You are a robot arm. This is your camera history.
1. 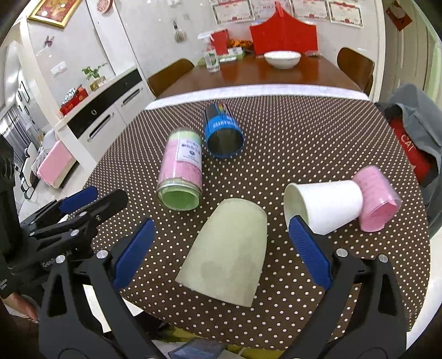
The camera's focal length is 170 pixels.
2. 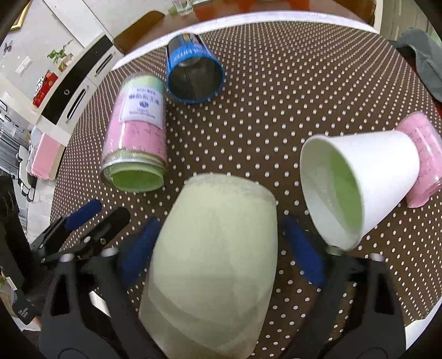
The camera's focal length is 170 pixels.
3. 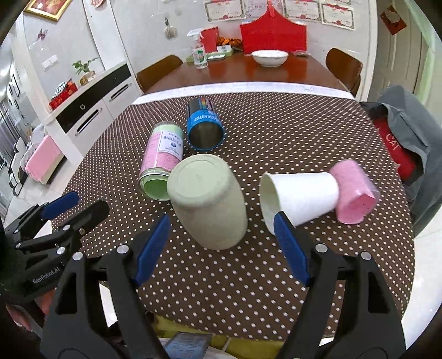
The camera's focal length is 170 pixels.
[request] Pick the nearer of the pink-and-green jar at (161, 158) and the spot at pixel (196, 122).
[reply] The nearer one is the pink-and-green jar at (161, 158).
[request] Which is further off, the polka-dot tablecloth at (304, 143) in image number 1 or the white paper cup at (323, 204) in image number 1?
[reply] That would be the polka-dot tablecloth.
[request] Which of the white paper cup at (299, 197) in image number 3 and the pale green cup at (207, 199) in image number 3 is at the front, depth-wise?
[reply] That would be the pale green cup.
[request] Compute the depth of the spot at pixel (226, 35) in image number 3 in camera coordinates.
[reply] It's 0.952 m away.
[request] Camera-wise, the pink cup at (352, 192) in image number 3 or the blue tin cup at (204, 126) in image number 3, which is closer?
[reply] That's the pink cup.
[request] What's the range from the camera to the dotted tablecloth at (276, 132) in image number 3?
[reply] About 0.327 m from the camera.
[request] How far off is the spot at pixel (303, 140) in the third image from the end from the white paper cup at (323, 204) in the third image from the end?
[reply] Best guess: 0.185 m.
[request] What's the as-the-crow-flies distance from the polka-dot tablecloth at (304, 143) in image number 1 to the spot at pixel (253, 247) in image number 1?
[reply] Roughly 0.227 m in a straight line.
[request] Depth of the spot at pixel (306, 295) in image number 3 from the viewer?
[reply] The camera is 0.141 m from the spot at pixel (306, 295) in image number 3.
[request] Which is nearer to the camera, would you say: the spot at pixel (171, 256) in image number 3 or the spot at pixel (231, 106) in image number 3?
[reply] The spot at pixel (171, 256) in image number 3, by the look of it.
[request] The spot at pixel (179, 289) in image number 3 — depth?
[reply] Somewhere near 0.171 m.
